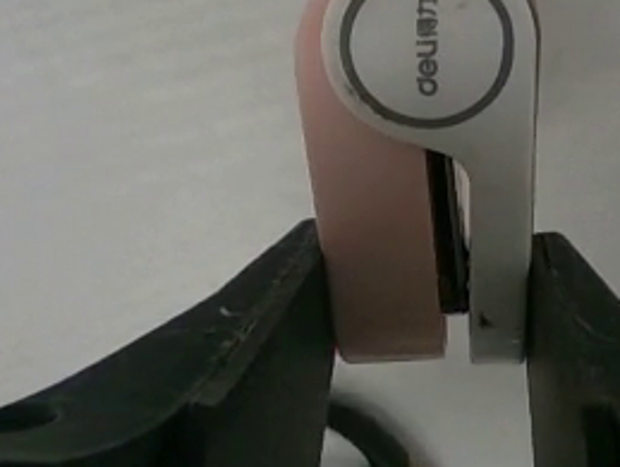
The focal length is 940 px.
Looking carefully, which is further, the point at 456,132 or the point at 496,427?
the point at 496,427

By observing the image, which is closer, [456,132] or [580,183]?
[456,132]

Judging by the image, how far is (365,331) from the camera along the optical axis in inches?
5.38

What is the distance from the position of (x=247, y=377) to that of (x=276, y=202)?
3.78 inches

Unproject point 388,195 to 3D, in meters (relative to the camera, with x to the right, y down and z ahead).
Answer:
(0.010, -0.005, 0.123)

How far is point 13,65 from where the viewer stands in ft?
0.587

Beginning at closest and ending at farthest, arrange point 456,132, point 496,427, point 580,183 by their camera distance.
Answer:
point 456,132
point 580,183
point 496,427

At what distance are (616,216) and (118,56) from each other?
0.327 ft

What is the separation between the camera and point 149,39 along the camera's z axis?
174 mm

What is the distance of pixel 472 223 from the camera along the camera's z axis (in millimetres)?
120

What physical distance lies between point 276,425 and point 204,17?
91mm

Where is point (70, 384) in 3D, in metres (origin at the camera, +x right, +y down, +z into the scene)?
(-0.022, 0.014, 0.092)

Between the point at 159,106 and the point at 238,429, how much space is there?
0.335 ft

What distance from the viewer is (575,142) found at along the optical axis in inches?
6.86

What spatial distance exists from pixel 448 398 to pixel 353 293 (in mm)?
77

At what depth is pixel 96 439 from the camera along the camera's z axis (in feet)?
0.237

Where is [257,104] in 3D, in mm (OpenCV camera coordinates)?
(-10, -24, 177)

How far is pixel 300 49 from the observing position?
115 mm

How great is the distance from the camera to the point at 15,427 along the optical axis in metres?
0.077

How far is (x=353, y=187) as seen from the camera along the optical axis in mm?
124

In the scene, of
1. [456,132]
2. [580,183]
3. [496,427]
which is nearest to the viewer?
[456,132]
